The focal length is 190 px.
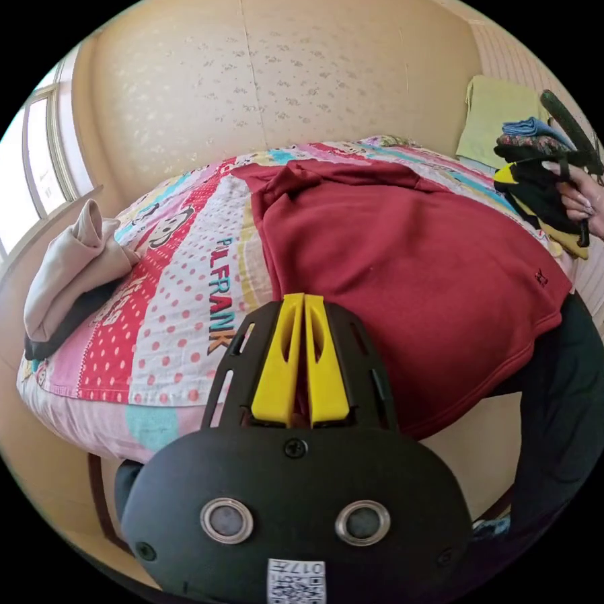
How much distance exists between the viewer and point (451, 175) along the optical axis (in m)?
0.52

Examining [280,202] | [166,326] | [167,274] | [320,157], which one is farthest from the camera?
[320,157]

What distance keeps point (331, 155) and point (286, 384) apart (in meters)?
1.17

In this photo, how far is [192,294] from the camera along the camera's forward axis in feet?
0.60

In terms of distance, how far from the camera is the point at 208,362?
136 millimetres

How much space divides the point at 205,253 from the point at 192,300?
9.0 cm

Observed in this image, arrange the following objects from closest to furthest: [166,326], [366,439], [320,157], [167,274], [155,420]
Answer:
[366,439]
[155,420]
[166,326]
[167,274]
[320,157]

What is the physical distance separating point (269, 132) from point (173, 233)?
1.43 meters

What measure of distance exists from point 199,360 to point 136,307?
5.52 inches

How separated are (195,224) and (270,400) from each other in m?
0.40

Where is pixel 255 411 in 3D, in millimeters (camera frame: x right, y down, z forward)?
(-17, 40, 61)

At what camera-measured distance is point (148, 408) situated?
11.6cm

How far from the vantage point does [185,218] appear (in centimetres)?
38.9

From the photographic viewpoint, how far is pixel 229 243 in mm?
247

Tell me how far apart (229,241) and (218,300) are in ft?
0.37

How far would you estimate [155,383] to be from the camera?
0.417 feet

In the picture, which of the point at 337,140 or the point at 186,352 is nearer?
the point at 186,352

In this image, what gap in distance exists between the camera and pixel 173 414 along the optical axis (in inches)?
4.53

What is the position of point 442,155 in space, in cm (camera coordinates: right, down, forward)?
(105.0, -110.0, 91.9)

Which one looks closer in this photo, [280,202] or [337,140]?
[280,202]

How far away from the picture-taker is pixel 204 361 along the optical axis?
0.450ft

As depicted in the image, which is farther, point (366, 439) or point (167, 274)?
point (167, 274)

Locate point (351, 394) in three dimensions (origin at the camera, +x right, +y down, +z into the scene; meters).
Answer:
(0.019, 0.036, 0.067)
